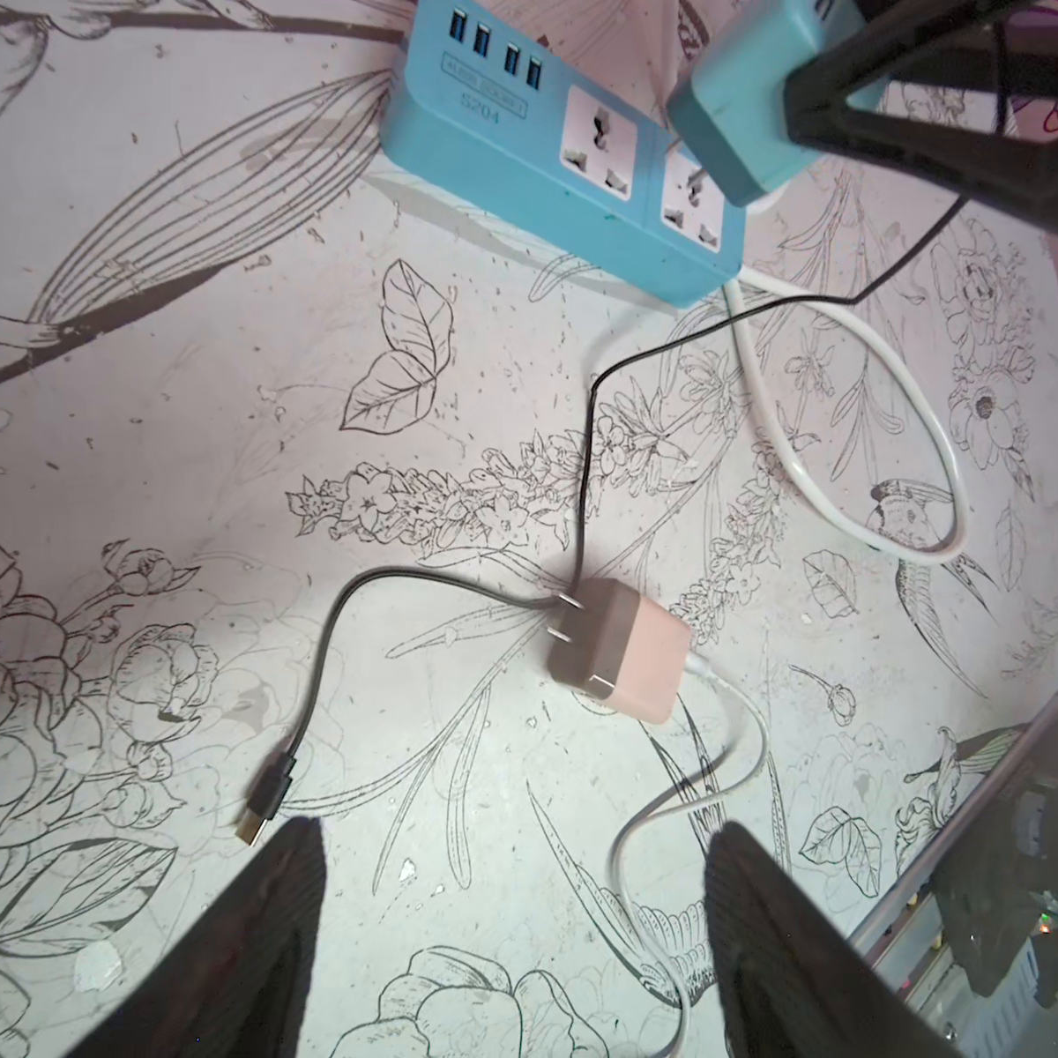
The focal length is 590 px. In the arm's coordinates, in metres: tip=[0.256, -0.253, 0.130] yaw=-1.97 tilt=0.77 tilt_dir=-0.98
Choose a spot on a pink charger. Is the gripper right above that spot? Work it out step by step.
Pink charger: at (615, 651)
Spot straight below the gripper: (351, 732)
Error right in the picture ≈ 0.089 m
Error up in the picture ≈ 0.023 m
Picture right, in the arm's axes = (cos(yaw), sin(yaw)) = (cos(-1.97), sin(-1.97)) = (-0.389, -0.921)
Picture up, in the arm's axes = (-sin(yaw), cos(yaw)) = (0.921, -0.389)
Move = error right · picture right + error up · picture up = 0.089 · (-0.389, -0.921) + 0.023 · (0.921, -0.389) = (-0.013, -0.091) m
Target = tip + move = (0.256, -0.253) + (-0.013, -0.091) = (0.243, -0.344) m
Distance to move = √((-0.013)² + (-0.091)²) = 0.092 m
Lined up (within 0.02 m)? 0.092 ≥ 0.02, so no
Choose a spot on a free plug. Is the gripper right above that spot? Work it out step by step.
Free plug: at (263, 796)
Spot straight below the gripper: (351, 732)
Error right in the picture ≈ -0.026 m
Error up in the picture ≈ -0.014 m
Picture right, in the arm's axes = (cos(yaw), sin(yaw)) = (cos(-1.97), sin(-1.97)) = (-0.389, -0.921)
Picture up, in the arm's axes = (-sin(yaw), cos(yaw)) = (0.921, -0.389)
Move = error right · picture right + error up · picture up = -0.026 · (-0.389, -0.921) + (-0.014) · (0.921, -0.389) = (-0.003, 0.029) m
Target = tip + move = (0.256, -0.253) + (-0.003, 0.029) = (0.253, -0.224) m
Distance to move = √((-0.003)² + 0.029²) = 0.029 m
Lined up (within 0.02 m)? 0.029 ≥ 0.02, so no
